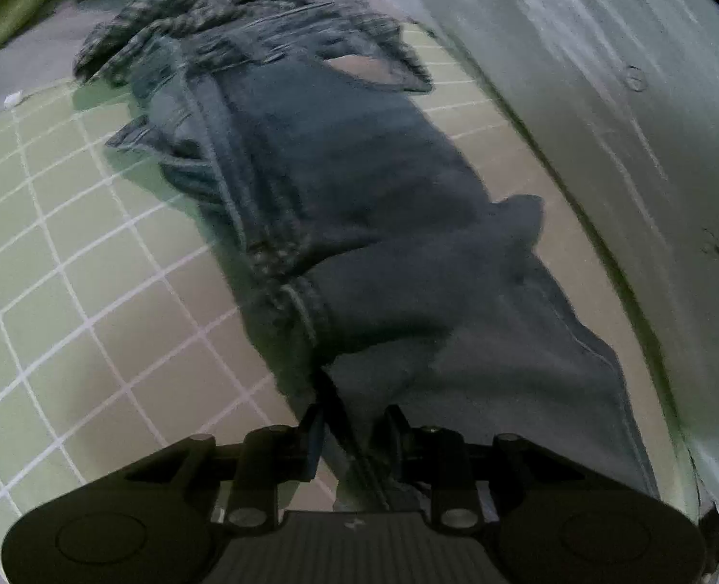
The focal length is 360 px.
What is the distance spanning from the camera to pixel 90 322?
0.447 ft

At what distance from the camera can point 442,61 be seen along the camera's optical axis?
1.281ft

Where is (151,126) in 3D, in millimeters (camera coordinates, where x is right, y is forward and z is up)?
(-114, 156, 95)

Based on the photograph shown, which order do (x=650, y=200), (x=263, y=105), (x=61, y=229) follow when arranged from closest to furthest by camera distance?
(x=61, y=229) < (x=263, y=105) < (x=650, y=200)

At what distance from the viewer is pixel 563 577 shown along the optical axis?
34mm

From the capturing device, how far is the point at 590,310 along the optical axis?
1.049 ft

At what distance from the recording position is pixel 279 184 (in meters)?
0.171

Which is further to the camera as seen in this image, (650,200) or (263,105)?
(650,200)

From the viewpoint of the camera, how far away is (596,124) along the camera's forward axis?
30.1cm

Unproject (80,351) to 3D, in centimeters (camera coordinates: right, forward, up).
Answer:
(-13.4, 12.9, -2.5)

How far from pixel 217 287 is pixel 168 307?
2.8cm

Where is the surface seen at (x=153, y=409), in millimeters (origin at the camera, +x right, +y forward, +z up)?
(-95, 137, -52)

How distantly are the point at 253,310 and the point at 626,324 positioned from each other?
0.436 m

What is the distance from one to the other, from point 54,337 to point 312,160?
0.164m

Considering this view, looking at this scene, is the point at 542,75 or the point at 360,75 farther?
the point at 542,75

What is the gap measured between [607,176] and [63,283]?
493mm

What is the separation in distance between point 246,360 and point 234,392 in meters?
0.017

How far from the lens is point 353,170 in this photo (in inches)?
7.63

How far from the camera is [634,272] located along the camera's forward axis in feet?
1.128

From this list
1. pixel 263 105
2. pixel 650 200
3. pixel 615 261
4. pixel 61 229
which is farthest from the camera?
pixel 615 261

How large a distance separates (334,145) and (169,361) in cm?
14.6

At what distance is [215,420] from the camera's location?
0.148 metres

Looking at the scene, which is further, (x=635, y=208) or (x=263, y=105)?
(x=635, y=208)
